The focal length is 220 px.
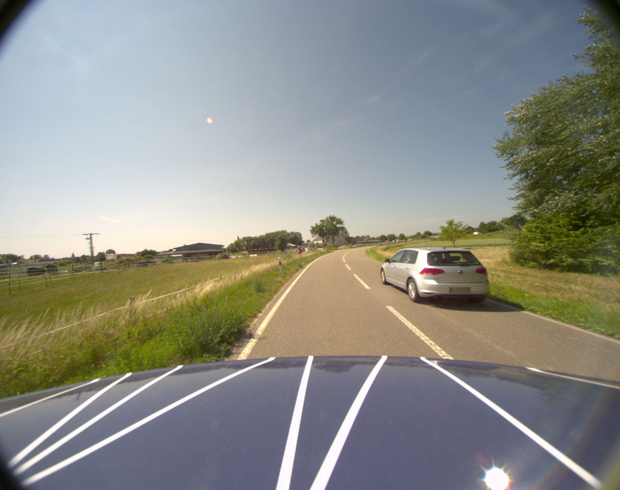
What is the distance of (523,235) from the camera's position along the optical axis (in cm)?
1512

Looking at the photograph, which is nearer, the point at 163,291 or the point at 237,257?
the point at 163,291

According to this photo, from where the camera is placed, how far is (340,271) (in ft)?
43.7

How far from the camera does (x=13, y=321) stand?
10.7 metres

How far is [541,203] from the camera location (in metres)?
14.4

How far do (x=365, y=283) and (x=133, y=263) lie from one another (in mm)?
66147

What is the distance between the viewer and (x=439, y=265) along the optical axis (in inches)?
184

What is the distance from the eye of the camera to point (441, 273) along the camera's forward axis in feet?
15.8

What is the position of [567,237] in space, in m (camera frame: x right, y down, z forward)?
(14.79, -0.58, 12.56)

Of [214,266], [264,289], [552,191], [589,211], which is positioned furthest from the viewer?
[214,266]

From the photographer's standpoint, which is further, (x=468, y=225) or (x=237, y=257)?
(x=237, y=257)

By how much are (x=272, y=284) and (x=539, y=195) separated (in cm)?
1726

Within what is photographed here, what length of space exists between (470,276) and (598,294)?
10537 millimetres

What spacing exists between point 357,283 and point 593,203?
12.3m

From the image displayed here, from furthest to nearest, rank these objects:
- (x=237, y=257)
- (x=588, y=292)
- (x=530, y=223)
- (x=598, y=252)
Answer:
(x=237, y=257)
(x=530, y=223)
(x=598, y=252)
(x=588, y=292)

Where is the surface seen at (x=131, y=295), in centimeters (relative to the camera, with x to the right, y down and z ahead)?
(-1278, 339, 1547)

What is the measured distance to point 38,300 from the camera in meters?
16.1

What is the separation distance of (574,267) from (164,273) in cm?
4294

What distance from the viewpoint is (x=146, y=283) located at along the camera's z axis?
22.7m

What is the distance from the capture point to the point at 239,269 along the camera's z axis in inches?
1089

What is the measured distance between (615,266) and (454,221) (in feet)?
127

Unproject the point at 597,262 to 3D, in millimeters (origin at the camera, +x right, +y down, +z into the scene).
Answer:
(14693, 748, 11190)

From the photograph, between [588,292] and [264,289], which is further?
[588,292]
